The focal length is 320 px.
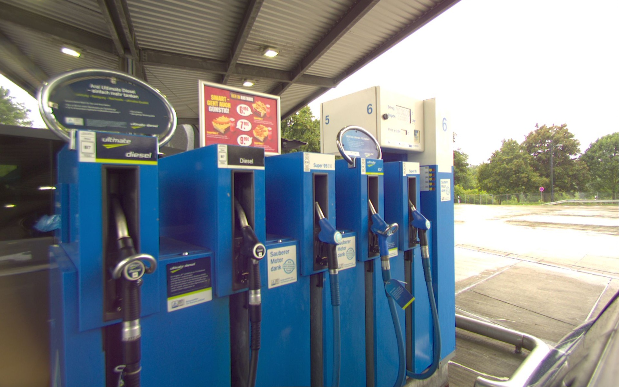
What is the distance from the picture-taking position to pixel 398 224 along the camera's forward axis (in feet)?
46.6

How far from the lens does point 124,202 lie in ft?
4.67

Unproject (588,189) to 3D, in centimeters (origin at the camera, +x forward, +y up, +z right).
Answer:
(4784, 11, 4232)

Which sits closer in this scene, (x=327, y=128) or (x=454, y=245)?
(x=327, y=128)

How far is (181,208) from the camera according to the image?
228 cm

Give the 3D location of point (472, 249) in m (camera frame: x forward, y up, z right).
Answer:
(8.35, -1.51, 4.35)

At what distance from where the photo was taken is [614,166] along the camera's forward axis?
156ft

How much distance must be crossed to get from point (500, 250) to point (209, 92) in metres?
8.72

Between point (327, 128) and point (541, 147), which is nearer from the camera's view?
point (327, 128)

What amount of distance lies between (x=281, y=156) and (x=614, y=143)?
6586 centimetres

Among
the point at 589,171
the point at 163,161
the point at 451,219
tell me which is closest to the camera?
the point at 163,161

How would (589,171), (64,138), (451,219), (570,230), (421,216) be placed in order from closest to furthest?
1. (64,138)
2. (570,230)
3. (451,219)
4. (421,216)
5. (589,171)

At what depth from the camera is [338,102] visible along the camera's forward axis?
220 cm

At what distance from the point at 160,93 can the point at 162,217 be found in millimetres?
1402

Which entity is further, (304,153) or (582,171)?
(582,171)

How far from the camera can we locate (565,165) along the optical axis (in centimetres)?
4846

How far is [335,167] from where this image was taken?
69.5 inches

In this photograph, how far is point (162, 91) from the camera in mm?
1004

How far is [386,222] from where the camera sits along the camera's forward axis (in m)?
14.8

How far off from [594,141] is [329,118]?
6719cm

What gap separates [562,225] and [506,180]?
40.7 m

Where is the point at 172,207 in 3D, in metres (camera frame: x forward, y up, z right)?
(2.21, -0.11, -0.92)

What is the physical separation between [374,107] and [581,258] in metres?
7.91
